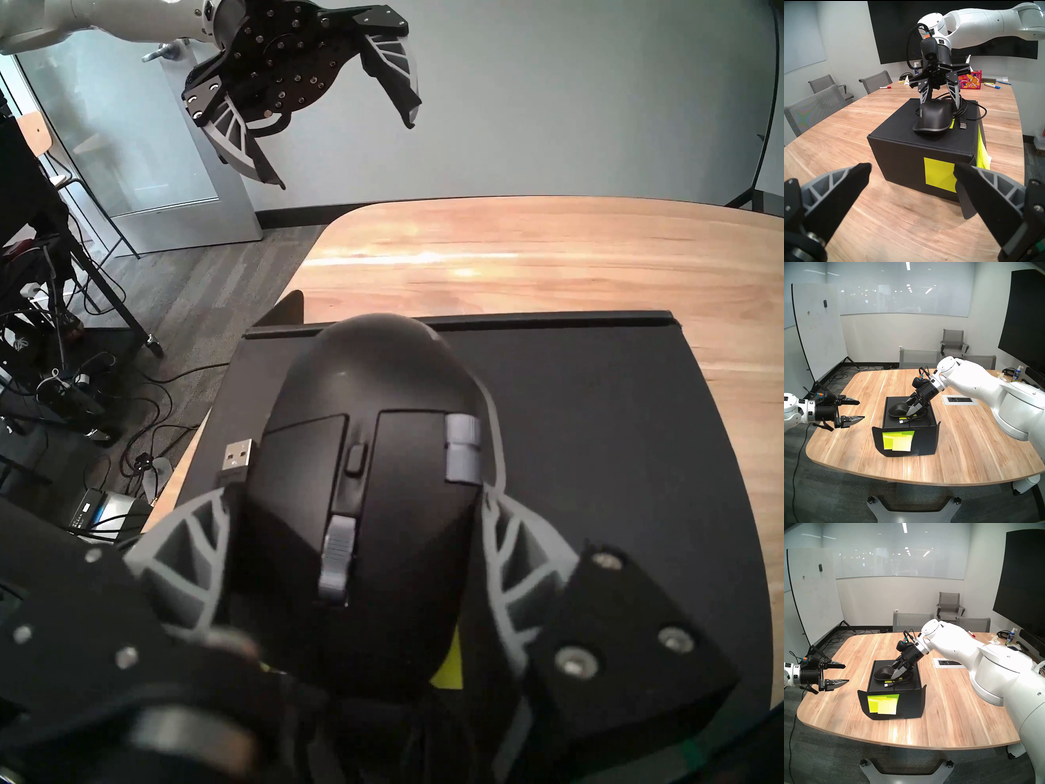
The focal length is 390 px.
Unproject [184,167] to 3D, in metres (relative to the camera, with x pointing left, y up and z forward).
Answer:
(1.043, 1.153, 1.725)

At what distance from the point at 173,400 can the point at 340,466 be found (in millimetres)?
1524

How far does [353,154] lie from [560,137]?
0.91 metres

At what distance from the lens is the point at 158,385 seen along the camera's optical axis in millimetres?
1430

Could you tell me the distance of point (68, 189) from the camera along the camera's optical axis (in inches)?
68.61

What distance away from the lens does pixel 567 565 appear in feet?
0.26

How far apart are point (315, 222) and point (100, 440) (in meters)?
1.48

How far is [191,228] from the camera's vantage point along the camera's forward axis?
196.6 centimetres

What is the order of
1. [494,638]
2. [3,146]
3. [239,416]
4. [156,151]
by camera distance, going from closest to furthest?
[494,638] → [239,416] → [3,146] → [156,151]

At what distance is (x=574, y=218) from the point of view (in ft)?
1.59

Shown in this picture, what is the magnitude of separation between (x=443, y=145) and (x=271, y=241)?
3.236 ft

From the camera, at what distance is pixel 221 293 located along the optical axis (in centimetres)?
174.7

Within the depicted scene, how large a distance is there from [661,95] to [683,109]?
117mm

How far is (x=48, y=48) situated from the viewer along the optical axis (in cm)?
115.4

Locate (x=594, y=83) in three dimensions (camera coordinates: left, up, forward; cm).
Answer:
(-81.2, 119.2, 129.6)

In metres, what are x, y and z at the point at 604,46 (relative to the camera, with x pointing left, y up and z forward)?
(-0.832, 1.279, 1.173)

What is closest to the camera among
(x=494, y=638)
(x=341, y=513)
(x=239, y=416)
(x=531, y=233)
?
(x=494, y=638)

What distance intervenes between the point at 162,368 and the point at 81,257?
1.787 ft

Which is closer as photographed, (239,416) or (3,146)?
(239,416)

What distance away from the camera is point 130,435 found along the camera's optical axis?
4.244ft

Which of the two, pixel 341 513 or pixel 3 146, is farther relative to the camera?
pixel 3 146

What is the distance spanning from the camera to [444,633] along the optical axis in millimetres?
94

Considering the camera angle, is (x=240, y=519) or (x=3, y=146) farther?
(x=3, y=146)
